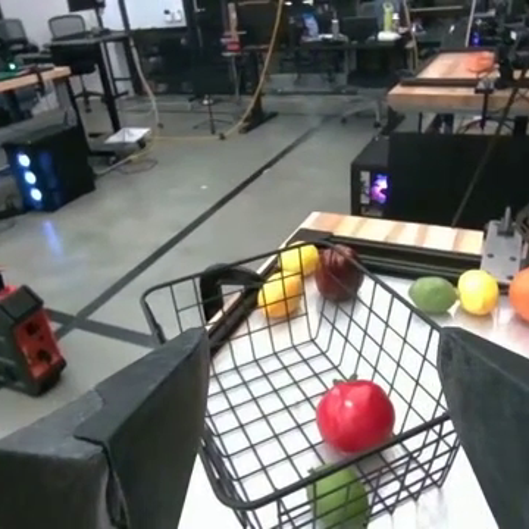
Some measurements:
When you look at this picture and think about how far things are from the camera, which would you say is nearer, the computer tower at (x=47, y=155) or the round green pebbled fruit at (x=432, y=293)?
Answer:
round green pebbled fruit
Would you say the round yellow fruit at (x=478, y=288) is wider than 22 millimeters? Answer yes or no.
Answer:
Yes.
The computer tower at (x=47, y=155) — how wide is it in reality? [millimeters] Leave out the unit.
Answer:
506
